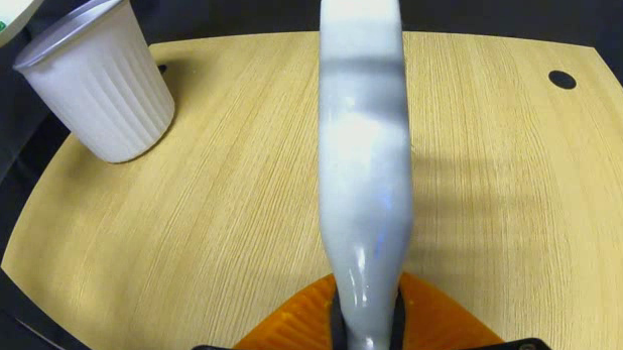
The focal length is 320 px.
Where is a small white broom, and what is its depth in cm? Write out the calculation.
Position in the image: (364, 141)
Edge pixels: (320, 230), (411, 227)
Apparent size = sqrt((411 - 320)^2 + (230 - 227)^2) = 91 px
True size ≈ 3.4 cm
Distance = focal length * true size / apparent size = 320 * 3.4 / 91 = 12.0 cm
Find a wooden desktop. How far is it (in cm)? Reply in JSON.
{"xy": [515, 212], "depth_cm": 28.8}
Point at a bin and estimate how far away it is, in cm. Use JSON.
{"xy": [97, 76], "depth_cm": 27.5}
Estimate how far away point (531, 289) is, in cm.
22.6
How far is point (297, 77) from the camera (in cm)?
47.4
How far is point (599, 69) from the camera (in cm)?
44.4
